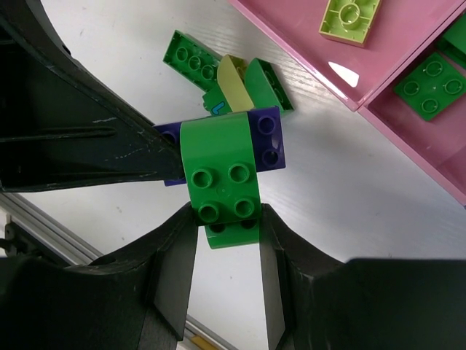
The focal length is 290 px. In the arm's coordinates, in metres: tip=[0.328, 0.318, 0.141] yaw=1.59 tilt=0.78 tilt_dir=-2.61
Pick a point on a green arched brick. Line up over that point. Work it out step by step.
Green arched brick: at (218, 171)
Spot straight below the gripper: (228, 209)
Offset right in the picture: about 0.005 m, after correcting for the viewing angle (in raw pixels, the point is left of the landing spot)
Offset up in the picture: about 0.024 m
Picture right, in the arm's axes = (cos(yaw), sin(yaw)) = (cos(1.59), sin(1.59)) = (-0.019, 1.000)
Picture up, in the arm's axes = (-sin(yaw), cos(yaw)) = (-1.000, -0.019)
Move = offset right * picture right + offset up * picture up = 0.005 * (-0.019, 1.000) + 0.024 * (-1.000, -0.019) = (-0.024, 0.005) m
New position = tip + move = (0.328, 0.318) + (-0.024, 0.005) = (0.304, 0.323) m
Length of the move = sqrt((-0.024)^2 + 0.005^2) = 0.025 m
Lined up before the move (within 0.02 m)? 0.025 >= 0.02, so no
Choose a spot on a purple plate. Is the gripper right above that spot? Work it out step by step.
Purple plate: at (269, 135)
Spot straight below the gripper: (228, 209)
Offset right in the picture: about 0.019 m
Offset up in the picture: about 0.039 m
Picture right, in the arm's axes = (cos(yaw), sin(yaw)) = (cos(1.59), sin(1.59)) = (-0.019, 1.000)
Picture up, in the arm's axes = (-sin(yaw), cos(yaw)) = (-1.000, -0.019)
Move = offset right * picture right + offset up * picture up = 0.019 * (-0.019, 1.000) + 0.039 * (-1.000, -0.019) = (-0.039, 0.018) m
New position = tip + move = (0.328, 0.318) + (-0.039, 0.018) = (0.289, 0.336) m
Length of the move = sqrt((-0.039)^2 + 0.018^2) = 0.043 m
Lined up (within 0.02 m)? 0.043 >= 0.02, so no
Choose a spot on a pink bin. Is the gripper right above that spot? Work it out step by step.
Pink bin: at (306, 19)
Spot straight below the gripper: (228, 209)
Offset right in the picture: about 0.008 m
Offset up in the picture: about 0.121 m
Picture right, in the arm's axes = (cos(yaw), sin(yaw)) = (cos(1.59), sin(1.59)) = (-0.019, 1.000)
Picture up, in the arm's axes = (-sin(yaw), cos(yaw)) = (-1.000, -0.019)
Move = offset right * picture right + offset up * picture up = 0.008 * (-0.019, 1.000) + 0.121 * (-1.000, -0.019) = (-0.121, 0.006) m
New position = tip + move = (0.328, 0.318) + (-0.121, 0.006) = (0.207, 0.324) m
Length of the move = sqrt((-0.121)^2 + 0.006^2) = 0.121 m
Lined up (within 0.02 m)? 0.121 >= 0.02, so no
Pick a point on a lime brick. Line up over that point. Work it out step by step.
Lime brick: at (350, 19)
Spot straight below the gripper: (228, 209)
Offset right in the picture: about 0.042 m
Offset up in the picture: about 0.112 m
Picture right, in the arm's axes = (cos(yaw), sin(yaw)) = (cos(1.59), sin(1.59)) = (-0.019, 1.000)
Picture up, in the arm's axes = (-sin(yaw), cos(yaw)) = (-1.000, -0.019)
Move = offset right * picture right + offset up * picture up = 0.042 * (-0.019, 1.000) + 0.112 * (-1.000, -0.019) = (-0.113, 0.040) m
New position = tip + move = (0.328, 0.318) + (-0.113, 0.040) = (0.215, 0.358) m
Length of the move = sqrt((-0.113)^2 + 0.040^2) = 0.120 m
Lined up before the move (within 0.02 m)? 0.120 >= 0.02, so no
